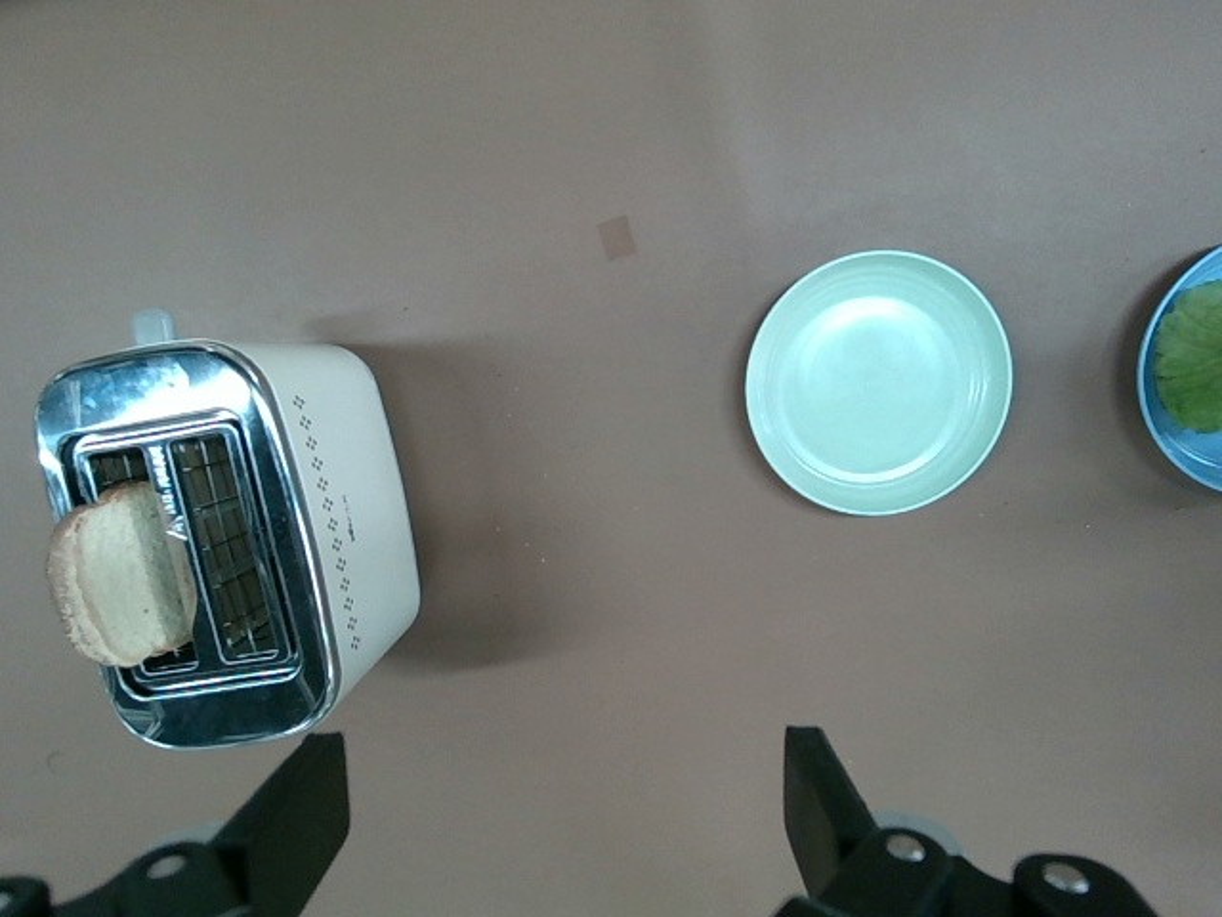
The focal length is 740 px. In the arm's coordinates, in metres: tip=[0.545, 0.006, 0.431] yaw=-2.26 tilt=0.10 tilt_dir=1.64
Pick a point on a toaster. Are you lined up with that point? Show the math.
Toaster: at (260, 444)
Spot straight below the gripper: (644, 458)
Offset right in the picture ≈ -0.213 m
Offset up in the picture ≈ 0.038 m
Picture right, in the arm's axes = (cos(yaw), sin(yaw)) = (cos(-2.26), sin(-2.26)) = (-0.636, -0.772)
Picture up, in the arm's axes = (-sin(yaw), cos(yaw)) = (0.772, -0.636)
Move = offset right * picture right + offset up * picture up = -0.213 * (-0.636, -0.772) + 0.038 * (0.772, -0.636) = (0.165, 0.140) m
Goal = tip + move = (0.545, 0.006) + (0.165, 0.140) = (0.710, 0.146) m
Length of the move = sqrt(0.165^2 + 0.140^2) = 0.216 m
Lined up (within 0.02 m)? 0.216 >= 0.02, so no
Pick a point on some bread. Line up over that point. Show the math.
Bread: at (121, 577)
Spot straight below the gripper: (644, 458)
Offset right in the picture ≈ -0.293 m
Offset up in the picture ≈ -0.036 m
Picture right, in the arm's axes = (cos(yaw), sin(yaw)) = (cos(-2.26), sin(-2.26)) = (-0.636, -0.772)
Picture up, in the arm's axes = (-sin(yaw), cos(yaw)) = (0.772, -0.636)
Move = offset right * picture right + offset up * picture up = -0.293 * (-0.636, -0.772) + (-0.036) * (0.772, -0.636) = (0.159, 0.249) m
Goal = tip + move = (0.545, 0.006) + (0.159, 0.249) = (0.704, 0.255) m
Length of the move = sqrt(0.159^2 + 0.249^2) = 0.295 m
Lined up to begin with (within 0.02 m)? 0.295 >= 0.02, so no
